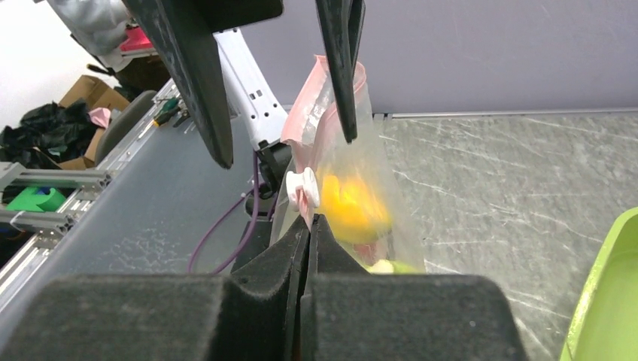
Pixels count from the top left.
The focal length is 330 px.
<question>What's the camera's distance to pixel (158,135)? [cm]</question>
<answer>81.5</answer>
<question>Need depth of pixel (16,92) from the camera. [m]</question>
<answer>2.222</answer>
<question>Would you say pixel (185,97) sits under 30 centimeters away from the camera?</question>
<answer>Yes</answer>
